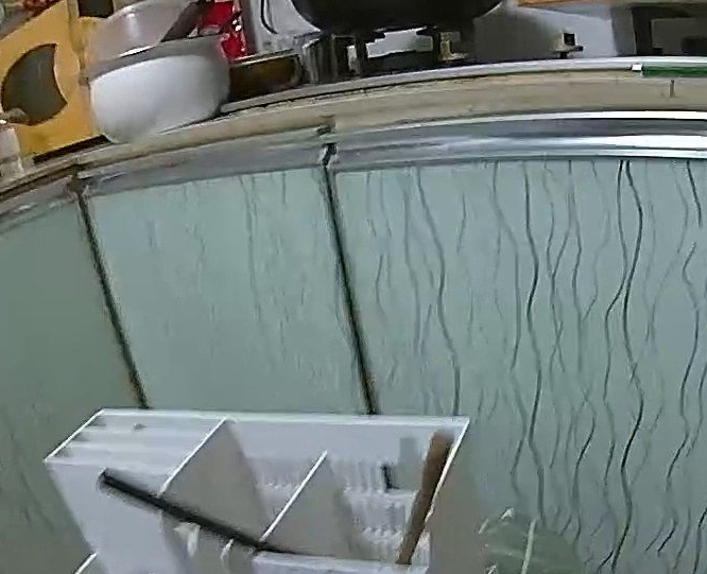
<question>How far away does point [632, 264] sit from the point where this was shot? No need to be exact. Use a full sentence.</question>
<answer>Point [632, 264] appears at a camera distance of 49 centimetres.</answer>
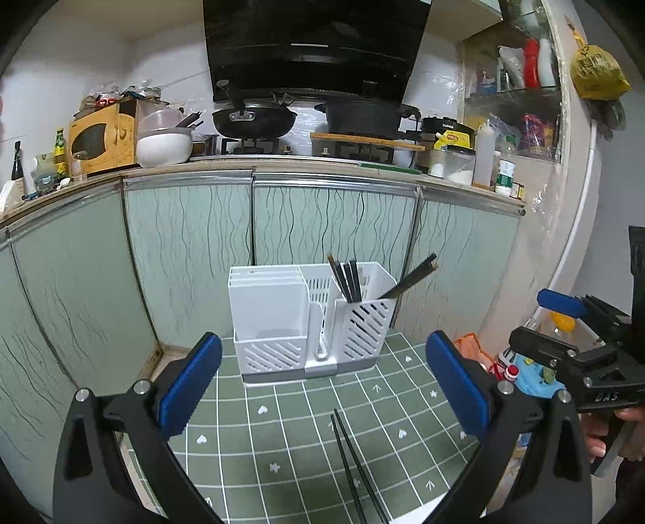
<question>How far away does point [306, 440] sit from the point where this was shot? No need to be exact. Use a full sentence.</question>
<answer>Point [306, 440] appears at a camera distance of 29 centimetres.</answer>
